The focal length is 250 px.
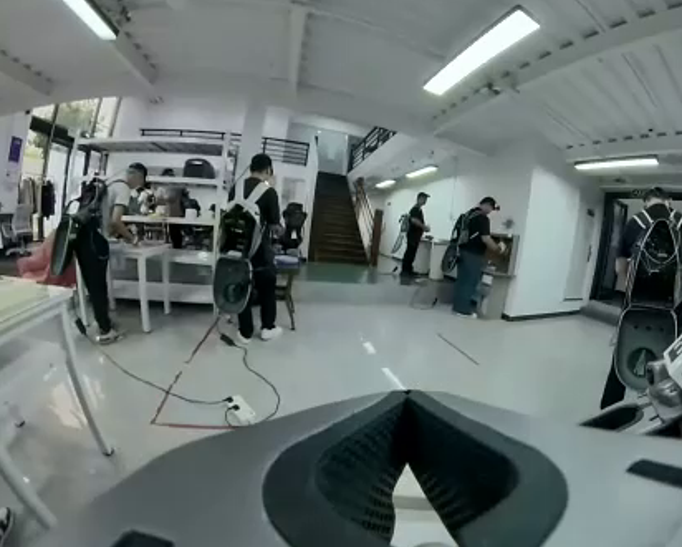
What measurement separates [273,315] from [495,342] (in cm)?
236.9

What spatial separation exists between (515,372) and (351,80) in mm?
3637

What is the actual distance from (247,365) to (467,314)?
2.872 m

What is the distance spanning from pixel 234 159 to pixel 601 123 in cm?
460.0

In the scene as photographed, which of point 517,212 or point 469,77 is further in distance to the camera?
point 517,212

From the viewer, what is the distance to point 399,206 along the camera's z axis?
233.07 inches

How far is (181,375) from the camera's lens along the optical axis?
5.286 feet

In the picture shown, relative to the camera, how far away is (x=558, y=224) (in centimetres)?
293.0

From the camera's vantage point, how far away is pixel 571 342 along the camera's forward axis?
2.295 m

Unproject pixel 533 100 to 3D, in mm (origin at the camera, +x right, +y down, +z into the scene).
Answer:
(2035, -1991, 1896)

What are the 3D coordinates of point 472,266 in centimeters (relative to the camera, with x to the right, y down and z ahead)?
(175.0, -10.2, 302.3)

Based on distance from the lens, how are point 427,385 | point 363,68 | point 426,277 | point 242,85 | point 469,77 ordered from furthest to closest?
point 426,277 > point 242,85 > point 363,68 > point 469,77 > point 427,385

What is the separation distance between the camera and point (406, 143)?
159.12 inches

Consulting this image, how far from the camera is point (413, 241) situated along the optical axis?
4.328 meters

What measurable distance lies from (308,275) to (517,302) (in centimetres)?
314.6

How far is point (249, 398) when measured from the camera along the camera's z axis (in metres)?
1.479

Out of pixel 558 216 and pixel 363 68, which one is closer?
pixel 363 68

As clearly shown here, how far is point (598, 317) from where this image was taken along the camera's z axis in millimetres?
3110

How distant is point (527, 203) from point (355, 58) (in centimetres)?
286.6

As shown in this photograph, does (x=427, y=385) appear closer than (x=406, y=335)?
Yes

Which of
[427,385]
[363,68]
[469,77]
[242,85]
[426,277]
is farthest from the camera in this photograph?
[426,277]

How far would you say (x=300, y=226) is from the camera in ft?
15.189

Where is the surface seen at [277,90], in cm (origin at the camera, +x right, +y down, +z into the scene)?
(-90.9, -229.6, 281.2)
